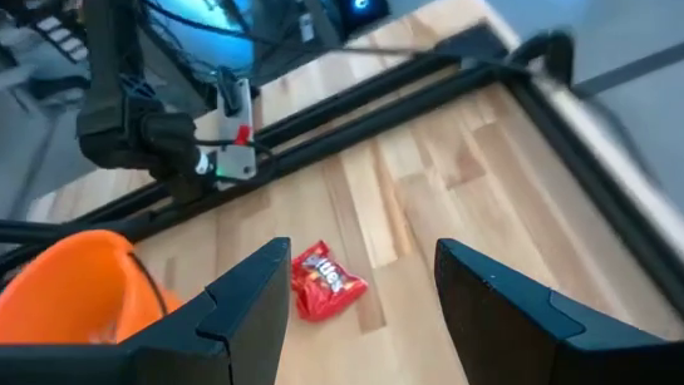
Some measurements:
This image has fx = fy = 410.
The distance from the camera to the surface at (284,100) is 55.4 cm.
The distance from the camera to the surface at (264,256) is 9.0 cm.
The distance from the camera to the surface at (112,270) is 35.4 cm.
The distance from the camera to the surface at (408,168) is 40.9 cm.
